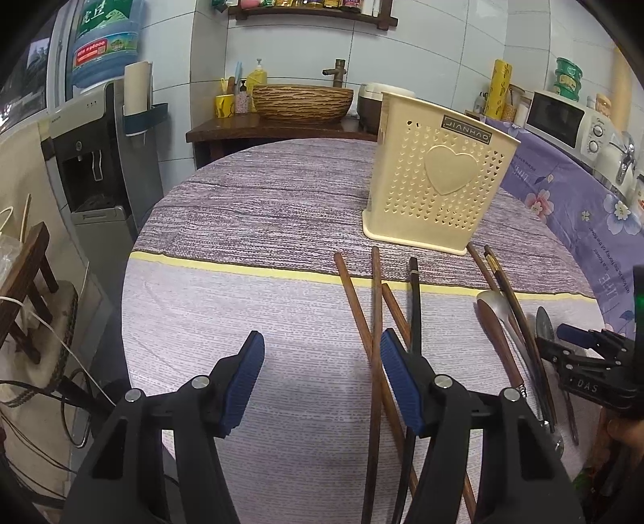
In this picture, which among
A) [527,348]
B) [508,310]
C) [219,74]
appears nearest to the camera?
[527,348]

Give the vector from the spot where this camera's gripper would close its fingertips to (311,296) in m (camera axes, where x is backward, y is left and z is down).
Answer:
(-0.068, 0.008, -0.014)

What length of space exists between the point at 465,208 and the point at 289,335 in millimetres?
217

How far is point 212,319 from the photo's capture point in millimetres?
172

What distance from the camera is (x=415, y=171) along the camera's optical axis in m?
0.207

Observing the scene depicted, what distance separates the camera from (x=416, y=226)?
0.824 ft

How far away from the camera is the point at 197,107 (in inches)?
26.91

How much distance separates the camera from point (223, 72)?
0.809 m

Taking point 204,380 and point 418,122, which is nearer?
point 204,380

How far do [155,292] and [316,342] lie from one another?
0.147m

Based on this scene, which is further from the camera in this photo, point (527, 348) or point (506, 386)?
point (527, 348)

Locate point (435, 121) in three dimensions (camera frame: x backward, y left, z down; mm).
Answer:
(-168, -98, -128)

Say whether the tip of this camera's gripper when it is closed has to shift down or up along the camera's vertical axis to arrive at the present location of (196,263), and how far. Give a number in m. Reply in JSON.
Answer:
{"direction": "up", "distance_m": 0.042}

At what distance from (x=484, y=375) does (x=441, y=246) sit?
15.8cm

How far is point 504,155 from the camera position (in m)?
0.173

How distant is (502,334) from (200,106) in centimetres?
107.1

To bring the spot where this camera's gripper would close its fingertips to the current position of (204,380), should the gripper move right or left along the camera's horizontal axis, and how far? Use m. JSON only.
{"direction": "left", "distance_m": 0.039}

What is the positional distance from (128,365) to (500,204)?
639 millimetres

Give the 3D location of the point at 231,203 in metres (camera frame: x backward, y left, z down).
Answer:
(-0.285, 0.113, -0.083)

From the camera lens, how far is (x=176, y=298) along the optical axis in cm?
18.1

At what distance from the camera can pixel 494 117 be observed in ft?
2.714

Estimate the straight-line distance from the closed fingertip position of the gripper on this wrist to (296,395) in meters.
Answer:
0.046

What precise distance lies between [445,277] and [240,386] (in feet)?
0.738

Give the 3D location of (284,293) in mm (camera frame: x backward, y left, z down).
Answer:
(-198, 30, 19)

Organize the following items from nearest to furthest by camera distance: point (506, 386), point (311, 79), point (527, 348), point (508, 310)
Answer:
point (506, 386) → point (527, 348) → point (508, 310) → point (311, 79)

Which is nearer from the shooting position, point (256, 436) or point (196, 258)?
point (256, 436)

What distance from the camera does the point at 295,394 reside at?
140 millimetres
